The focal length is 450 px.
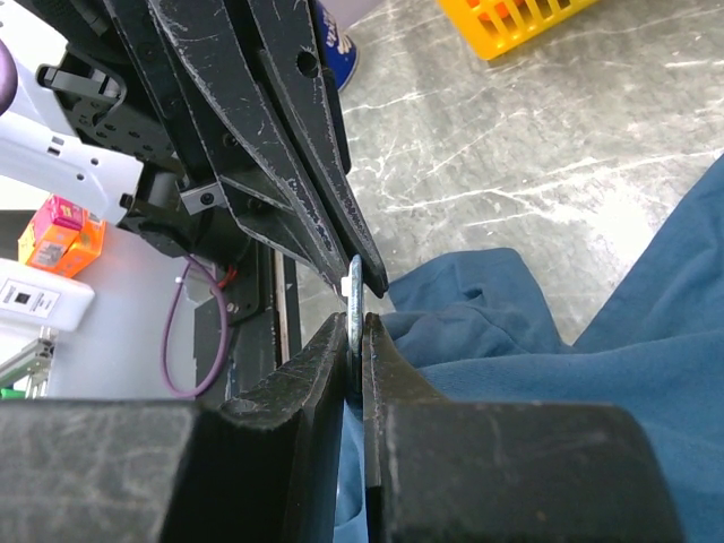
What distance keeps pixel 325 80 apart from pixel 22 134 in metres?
0.33

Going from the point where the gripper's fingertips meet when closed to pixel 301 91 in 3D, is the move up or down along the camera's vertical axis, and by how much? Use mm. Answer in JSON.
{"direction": "up", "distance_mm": 77}

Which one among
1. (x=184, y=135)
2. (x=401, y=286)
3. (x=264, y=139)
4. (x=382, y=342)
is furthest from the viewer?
(x=401, y=286)

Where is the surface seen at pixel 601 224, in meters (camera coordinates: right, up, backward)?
(0.161, 0.031, -0.309)

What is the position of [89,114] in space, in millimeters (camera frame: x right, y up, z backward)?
(-165, 91, -258)

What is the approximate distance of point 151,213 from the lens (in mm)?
408

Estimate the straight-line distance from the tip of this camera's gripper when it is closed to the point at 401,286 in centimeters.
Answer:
22.8

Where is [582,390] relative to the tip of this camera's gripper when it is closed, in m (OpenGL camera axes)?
(0.125, -0.051, -0.102)

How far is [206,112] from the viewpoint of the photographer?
0.16 m

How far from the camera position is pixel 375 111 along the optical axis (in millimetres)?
491

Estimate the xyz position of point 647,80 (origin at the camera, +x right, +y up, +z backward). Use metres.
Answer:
(0.206, 0.140, -0.326)

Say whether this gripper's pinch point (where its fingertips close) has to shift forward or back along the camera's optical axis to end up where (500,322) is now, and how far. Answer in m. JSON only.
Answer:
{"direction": "forward", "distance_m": 0.151}

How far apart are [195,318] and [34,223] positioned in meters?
0.44

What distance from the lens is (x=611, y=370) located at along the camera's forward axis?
249mm

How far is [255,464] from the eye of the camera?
0.04 m

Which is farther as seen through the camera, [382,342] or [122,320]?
[122,320]

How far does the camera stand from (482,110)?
0.41 m

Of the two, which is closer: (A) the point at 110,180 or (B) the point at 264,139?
(B) the point at 264,139

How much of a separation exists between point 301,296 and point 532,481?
0.43 m

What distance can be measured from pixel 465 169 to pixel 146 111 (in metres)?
0.26

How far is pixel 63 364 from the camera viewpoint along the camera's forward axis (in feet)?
2.31

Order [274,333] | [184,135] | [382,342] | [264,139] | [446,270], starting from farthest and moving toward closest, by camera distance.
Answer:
[274,333] → [446,270] → [184,135] → [264,139] → [382,342]

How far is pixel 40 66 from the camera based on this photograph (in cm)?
24.5

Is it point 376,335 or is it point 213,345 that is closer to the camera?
point 376,335

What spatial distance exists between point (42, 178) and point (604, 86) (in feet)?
1.53

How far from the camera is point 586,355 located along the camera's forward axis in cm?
25.5

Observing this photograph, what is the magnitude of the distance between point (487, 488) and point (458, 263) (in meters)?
0.32
